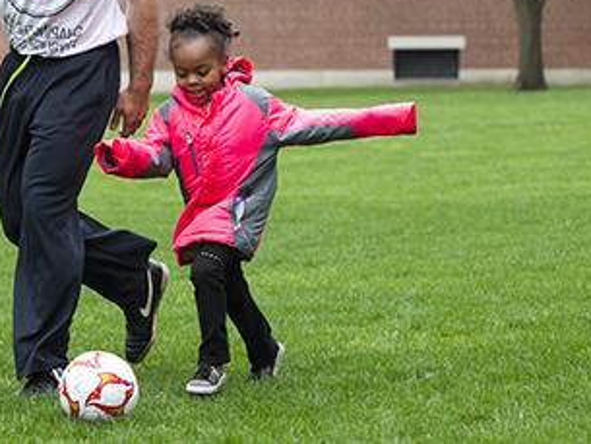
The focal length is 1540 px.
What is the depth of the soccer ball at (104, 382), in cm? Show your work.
Endpoints: (58, 387), (139, 387)
True span ≈ 27.8 cm
Span in pixels = 139 - 58 = 81 px
Depth = focal length * true span / span in pixels = 1540 * 27.8 / 81 = 528.5 cm
